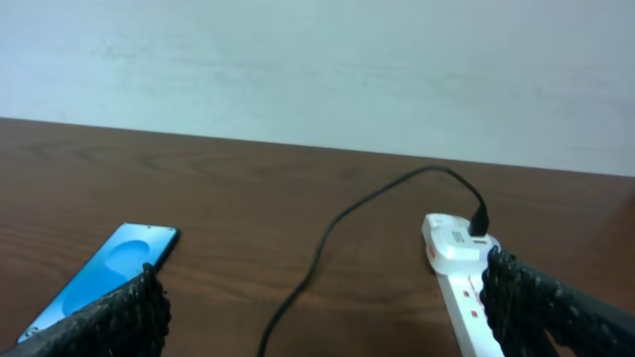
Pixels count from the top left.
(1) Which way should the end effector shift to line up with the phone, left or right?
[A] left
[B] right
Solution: A
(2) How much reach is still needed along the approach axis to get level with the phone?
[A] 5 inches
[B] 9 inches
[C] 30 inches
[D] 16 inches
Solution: B
